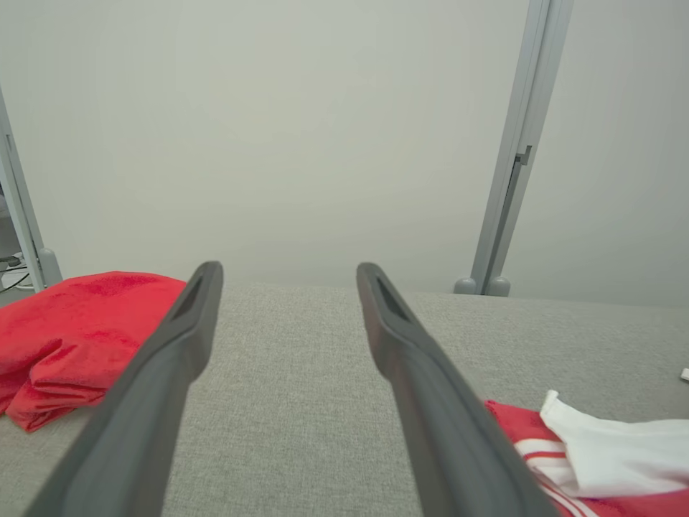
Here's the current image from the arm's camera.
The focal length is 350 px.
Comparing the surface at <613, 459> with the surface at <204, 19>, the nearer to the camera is the surface at <613, 459>.
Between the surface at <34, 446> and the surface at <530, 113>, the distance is 30.1 inches.
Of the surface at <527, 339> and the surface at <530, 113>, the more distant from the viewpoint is the surface at <530, 113>.
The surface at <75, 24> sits 21.6 inches from the camera.
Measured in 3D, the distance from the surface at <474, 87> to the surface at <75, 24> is 27.8 inches.
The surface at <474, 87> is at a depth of 23.4 inches.
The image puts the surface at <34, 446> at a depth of 8.6 inches.
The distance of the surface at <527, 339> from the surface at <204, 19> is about 25.9 inches.
